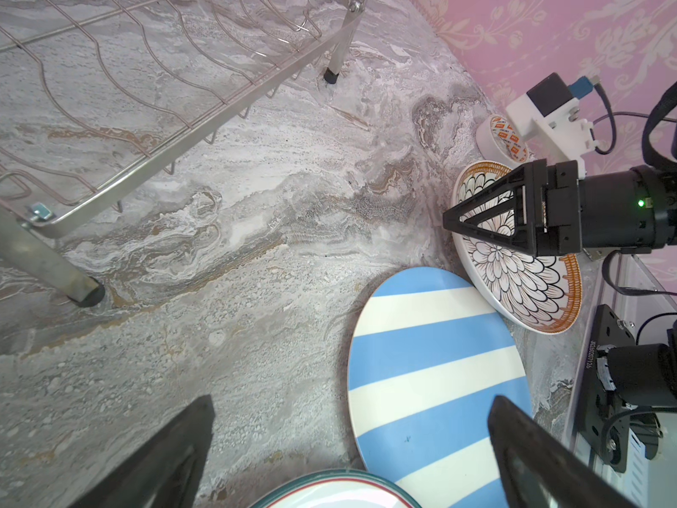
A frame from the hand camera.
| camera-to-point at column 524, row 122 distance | 10 inches |
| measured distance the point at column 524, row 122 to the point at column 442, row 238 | 5 inches |
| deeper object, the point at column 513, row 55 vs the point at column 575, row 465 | the point at column 513, row 55 |
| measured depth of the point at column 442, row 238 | 13 inches |
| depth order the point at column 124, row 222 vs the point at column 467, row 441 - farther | the point at column 467, row 441 |
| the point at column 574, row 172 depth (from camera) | 8 inches |
